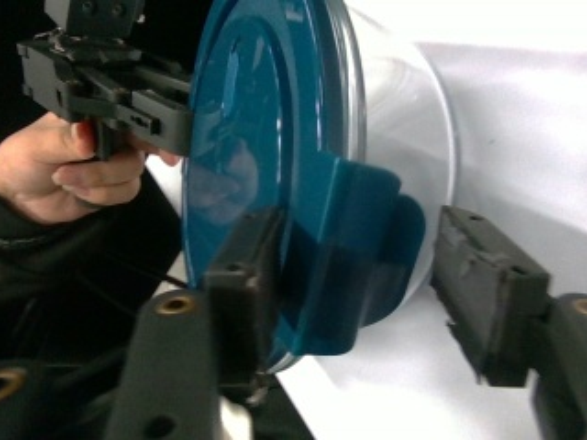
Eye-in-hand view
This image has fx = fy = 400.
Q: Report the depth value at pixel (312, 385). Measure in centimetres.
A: approximately 18.8 cm
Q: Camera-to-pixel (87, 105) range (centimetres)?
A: approximately 20.8 cm
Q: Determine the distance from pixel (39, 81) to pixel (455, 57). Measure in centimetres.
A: approximately 22.6 cm
